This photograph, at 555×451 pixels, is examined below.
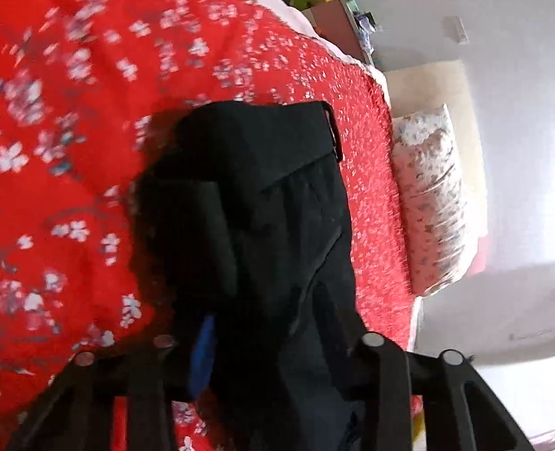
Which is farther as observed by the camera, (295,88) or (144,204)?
(295,88)

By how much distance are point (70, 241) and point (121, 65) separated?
0.06m

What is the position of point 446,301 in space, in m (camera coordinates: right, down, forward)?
(1.389, 0.627, 1.867)

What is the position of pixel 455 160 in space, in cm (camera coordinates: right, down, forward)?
(80.9, -29.1, 102.2)

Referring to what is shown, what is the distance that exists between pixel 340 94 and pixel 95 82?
42.8 centimetres

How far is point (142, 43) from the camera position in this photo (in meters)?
0.08

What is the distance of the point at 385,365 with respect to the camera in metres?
0.07

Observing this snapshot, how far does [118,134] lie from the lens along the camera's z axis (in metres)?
0.08

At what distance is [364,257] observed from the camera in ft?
1.48

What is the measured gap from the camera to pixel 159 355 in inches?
2.62

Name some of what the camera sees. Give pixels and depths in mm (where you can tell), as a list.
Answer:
- bedspread (27,153)
- floral pillow (432,198): 969 mm
- pants (272,207): 118 mm

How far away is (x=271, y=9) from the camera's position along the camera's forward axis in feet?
0.69

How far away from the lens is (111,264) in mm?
73

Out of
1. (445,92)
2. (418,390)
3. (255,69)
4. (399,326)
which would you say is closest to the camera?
(418,390)

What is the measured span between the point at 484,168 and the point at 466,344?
1624 millimetres

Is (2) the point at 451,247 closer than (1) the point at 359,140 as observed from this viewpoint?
No

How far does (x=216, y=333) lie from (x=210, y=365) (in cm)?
1.5

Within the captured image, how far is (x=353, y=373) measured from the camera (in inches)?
2.72
